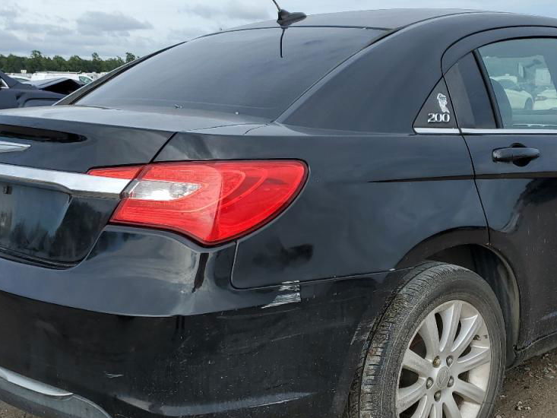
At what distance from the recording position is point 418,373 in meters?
2.48

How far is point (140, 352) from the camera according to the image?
203 centimetres

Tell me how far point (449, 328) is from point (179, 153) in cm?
106

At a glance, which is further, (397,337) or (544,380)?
(544,380)

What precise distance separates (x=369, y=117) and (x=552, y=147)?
0.91 meters

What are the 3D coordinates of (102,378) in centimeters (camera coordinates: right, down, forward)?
(-45, 44, 208)

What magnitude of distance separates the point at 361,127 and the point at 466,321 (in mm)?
756

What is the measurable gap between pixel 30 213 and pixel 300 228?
77 cm

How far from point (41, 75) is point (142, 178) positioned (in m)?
22.0

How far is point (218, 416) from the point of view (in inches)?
83.3

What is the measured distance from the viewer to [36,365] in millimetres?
2197

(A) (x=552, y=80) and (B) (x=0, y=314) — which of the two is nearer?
(B) (x=0, y=314)

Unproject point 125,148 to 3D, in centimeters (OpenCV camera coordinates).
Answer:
(-40, -16, 216)

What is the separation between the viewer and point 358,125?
95.1 inches

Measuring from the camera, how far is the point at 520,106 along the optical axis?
297cm

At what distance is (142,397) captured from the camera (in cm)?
206

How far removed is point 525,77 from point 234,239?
160 centimetres

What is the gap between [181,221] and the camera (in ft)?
6.76

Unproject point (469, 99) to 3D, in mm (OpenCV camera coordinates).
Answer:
(676, -389, 2765)

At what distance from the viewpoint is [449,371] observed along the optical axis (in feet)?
8.39

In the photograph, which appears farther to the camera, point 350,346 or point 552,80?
point 552,80
